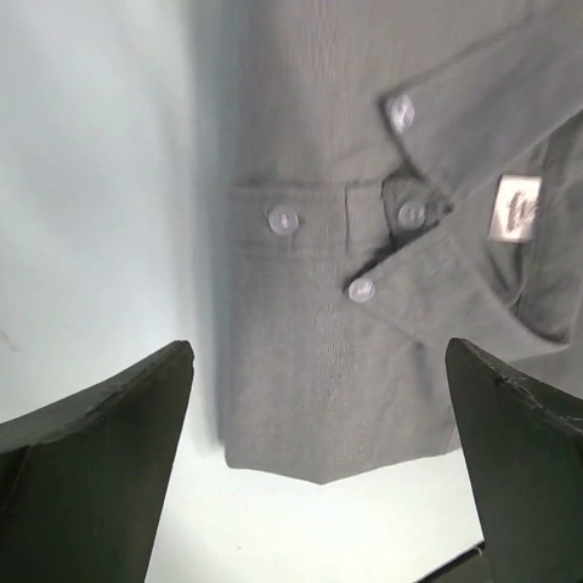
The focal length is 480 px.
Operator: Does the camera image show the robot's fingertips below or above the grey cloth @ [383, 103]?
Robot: Below.
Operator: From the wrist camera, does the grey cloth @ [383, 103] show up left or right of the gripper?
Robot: Right.
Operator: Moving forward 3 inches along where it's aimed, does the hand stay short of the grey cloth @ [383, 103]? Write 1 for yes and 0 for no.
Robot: 1
